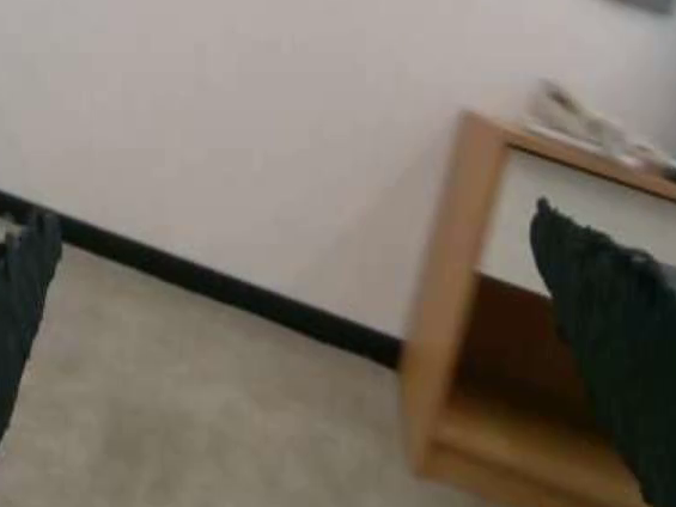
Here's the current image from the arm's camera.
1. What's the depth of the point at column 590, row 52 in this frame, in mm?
1176 millimetres
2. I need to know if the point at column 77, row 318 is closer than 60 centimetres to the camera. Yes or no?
No
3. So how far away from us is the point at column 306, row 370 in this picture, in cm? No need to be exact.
116 centimetres
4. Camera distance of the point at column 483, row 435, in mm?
1026 millimetres
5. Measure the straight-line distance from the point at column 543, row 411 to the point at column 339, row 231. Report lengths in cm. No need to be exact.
47 centimetres
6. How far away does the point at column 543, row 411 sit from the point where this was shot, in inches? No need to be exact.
47 inches
